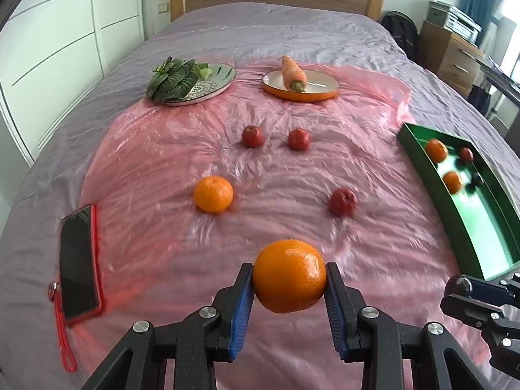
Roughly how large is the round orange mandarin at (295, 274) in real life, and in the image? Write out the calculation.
Physical size ~ 3.5 cm
Edges: (253, 281), (325, 270)
Size in the image = sqrt((325 - 253)**2 + (281 - 270)**2) = 73 px
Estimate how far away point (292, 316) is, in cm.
18.7
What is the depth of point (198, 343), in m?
0.06
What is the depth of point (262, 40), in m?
0.67
